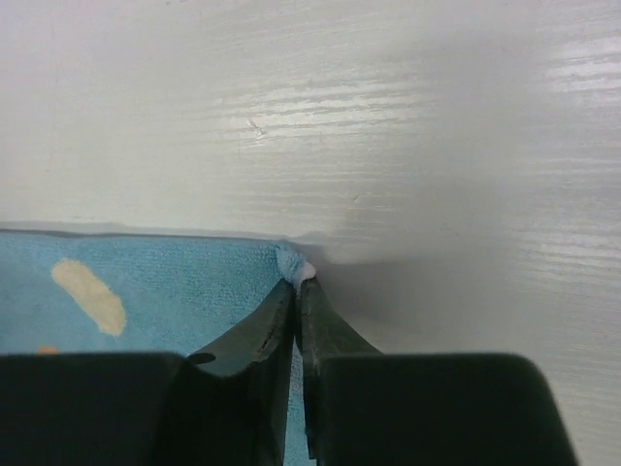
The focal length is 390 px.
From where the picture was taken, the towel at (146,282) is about one hundred seventy-eight millimetres away.
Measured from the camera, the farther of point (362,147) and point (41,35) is point (41,35).
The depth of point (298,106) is one hundred thirty-two millimetres.
